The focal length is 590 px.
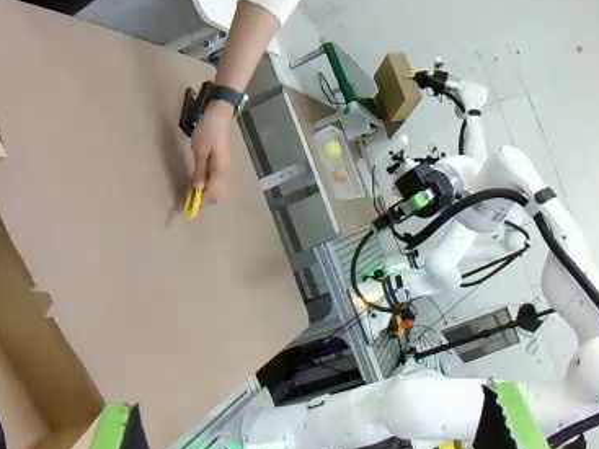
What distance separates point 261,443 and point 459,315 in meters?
2.308

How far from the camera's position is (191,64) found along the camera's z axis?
111.1cm

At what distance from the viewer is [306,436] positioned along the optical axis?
1.036 meters

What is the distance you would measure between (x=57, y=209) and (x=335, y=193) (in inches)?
55.94

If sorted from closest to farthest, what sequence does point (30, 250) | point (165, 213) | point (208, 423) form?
1. point (30, 250)
2. point (165, 213)
3. point (208, 423)

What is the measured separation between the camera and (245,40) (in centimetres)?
88.5

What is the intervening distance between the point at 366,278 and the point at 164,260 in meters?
1.439

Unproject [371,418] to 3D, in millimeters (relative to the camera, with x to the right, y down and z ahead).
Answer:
(128, 341, 1000)

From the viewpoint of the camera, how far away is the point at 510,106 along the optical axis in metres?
3.205

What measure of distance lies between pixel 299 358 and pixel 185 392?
189.3cm

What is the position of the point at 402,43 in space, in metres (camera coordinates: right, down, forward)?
(0.609, -1.074, 3.362)

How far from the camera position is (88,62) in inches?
30.83

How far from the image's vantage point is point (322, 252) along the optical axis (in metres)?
1.987

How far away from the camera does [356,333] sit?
198.4cm

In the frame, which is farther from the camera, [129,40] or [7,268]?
[129,40]

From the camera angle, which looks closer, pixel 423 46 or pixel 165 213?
pixel 165 213

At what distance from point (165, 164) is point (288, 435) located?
53.6 cm

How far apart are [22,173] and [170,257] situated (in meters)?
0.272

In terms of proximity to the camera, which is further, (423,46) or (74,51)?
(423,46)

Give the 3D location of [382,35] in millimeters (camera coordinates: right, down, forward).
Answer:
(498, -1132, 3393)

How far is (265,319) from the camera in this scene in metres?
1.025

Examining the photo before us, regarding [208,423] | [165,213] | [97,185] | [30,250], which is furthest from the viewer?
[208,423]

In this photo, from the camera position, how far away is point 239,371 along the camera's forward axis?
2.895 ft
